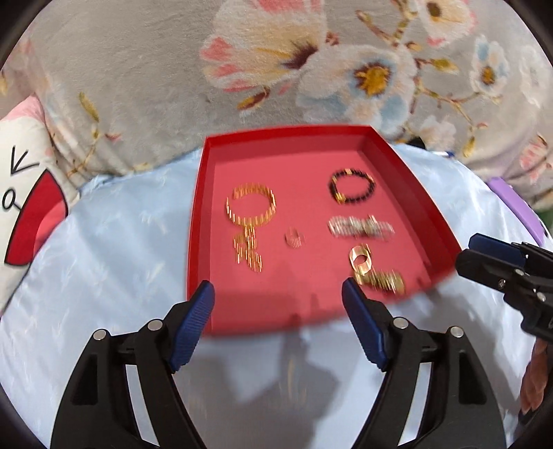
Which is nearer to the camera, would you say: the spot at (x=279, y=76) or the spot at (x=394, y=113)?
the spot at (x=279, y=76)
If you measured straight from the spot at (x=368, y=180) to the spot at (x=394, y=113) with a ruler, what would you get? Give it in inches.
7.2 inches
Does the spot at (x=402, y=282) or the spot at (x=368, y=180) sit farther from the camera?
the spot at (x=368, y=180)
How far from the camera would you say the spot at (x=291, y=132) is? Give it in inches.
10.9 inches
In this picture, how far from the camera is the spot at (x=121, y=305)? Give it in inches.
6.4 inches
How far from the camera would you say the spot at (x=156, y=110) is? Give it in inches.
10.4 inches
